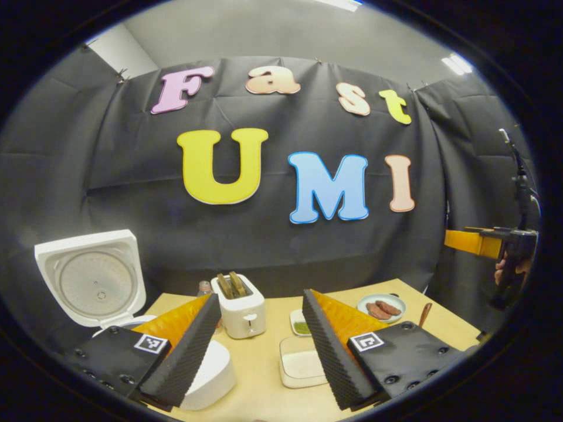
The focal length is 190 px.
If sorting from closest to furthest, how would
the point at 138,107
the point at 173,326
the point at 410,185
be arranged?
the point at 173,326, the point at 138,107, the point at 410,185

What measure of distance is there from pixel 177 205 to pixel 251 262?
16.16 inches

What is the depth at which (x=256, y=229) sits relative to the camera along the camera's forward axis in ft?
2.42

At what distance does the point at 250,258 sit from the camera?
2.451ft

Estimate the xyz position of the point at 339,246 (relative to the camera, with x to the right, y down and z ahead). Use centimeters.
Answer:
(26.5, 17.8, 79.9)

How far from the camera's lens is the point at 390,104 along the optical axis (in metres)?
0.73

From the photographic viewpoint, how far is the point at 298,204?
0.75m

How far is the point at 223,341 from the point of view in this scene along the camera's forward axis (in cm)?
46.5

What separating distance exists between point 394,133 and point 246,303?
107.2 centimetres

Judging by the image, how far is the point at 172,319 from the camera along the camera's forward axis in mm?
84

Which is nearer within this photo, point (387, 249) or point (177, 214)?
point (177, 214)

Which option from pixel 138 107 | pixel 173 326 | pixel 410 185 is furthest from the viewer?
pixel 410 185

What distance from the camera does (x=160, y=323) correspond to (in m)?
0.08

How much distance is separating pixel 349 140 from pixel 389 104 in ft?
1.37

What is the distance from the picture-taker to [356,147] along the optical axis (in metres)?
0.76

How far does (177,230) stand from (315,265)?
61.4 centimetres

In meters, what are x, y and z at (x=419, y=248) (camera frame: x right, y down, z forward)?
(0.790, 0.230, 0.826)

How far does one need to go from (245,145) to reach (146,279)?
0.84 m

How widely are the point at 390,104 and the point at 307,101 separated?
49.9 cm

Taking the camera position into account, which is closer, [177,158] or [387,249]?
[177,158]

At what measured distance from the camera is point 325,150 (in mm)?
743

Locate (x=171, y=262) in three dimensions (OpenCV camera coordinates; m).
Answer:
(-0.473, 0.254, 0.682)

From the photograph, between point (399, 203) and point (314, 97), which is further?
point (399, 203)
